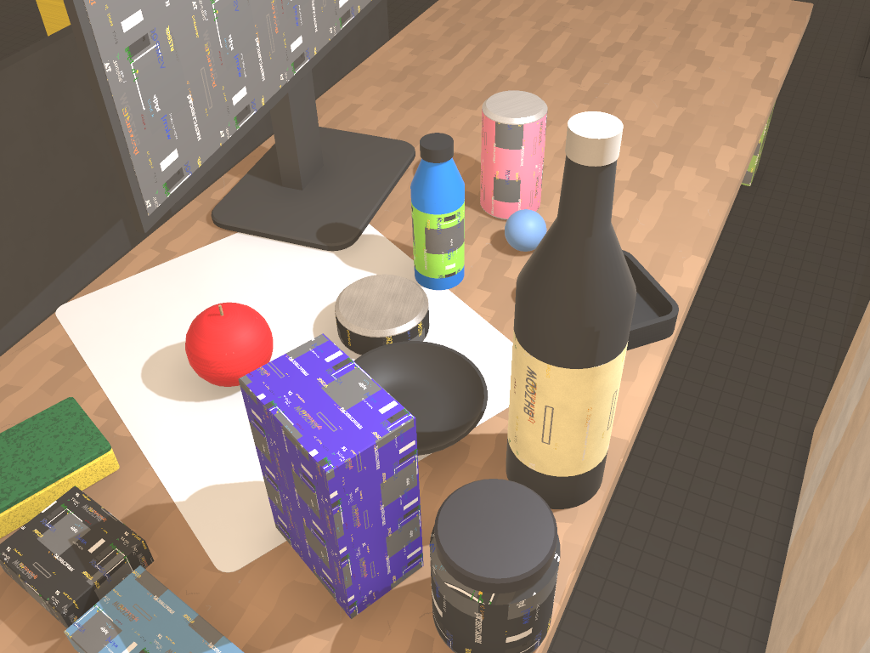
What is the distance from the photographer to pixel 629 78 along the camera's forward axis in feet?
3.77

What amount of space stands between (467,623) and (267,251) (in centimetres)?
48.9

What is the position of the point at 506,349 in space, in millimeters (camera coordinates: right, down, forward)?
(65, 20, 766)

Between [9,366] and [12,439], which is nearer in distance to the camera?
[12,439]

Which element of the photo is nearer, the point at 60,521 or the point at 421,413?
the point at 60,521

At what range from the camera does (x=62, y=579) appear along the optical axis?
57.1 centimetres

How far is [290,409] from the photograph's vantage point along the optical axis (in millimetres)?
502

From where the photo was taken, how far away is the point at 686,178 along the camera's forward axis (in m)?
0.97

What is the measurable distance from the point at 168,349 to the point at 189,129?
20.2 centimetres

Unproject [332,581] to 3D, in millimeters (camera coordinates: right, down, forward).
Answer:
(-68, 170, 567)

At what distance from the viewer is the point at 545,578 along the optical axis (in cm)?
50.1

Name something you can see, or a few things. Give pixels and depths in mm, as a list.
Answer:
- bottle [437,215]: 769 mm

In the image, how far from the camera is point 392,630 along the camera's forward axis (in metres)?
0.57

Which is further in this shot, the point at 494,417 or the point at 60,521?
the point at 494,417

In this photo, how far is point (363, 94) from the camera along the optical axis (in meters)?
1.13

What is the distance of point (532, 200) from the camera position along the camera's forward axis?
89.9 centimetres

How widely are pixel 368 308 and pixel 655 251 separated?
0.31m

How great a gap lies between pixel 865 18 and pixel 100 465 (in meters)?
3.71
